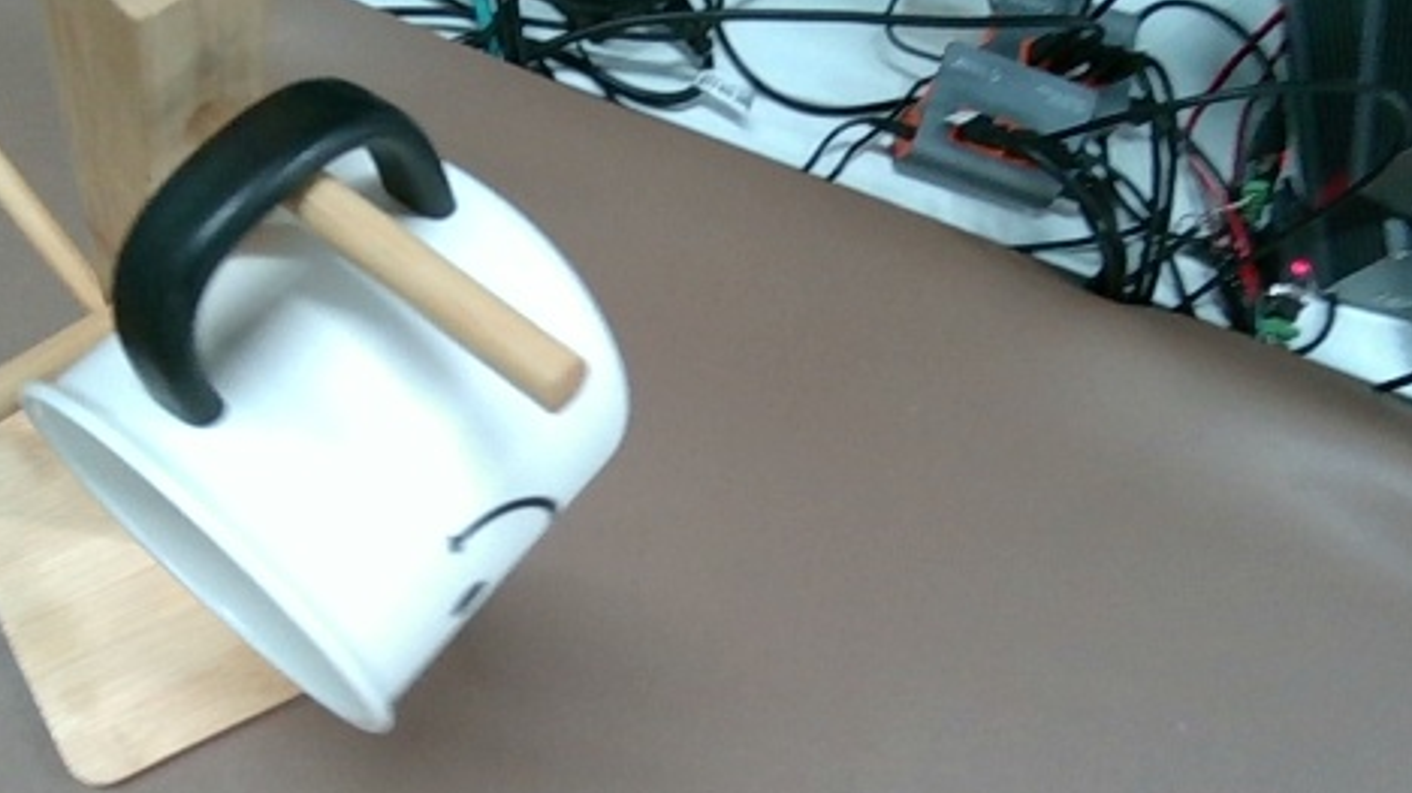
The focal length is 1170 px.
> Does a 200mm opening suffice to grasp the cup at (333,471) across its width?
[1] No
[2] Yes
[2]
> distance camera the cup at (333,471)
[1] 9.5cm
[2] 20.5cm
[2]
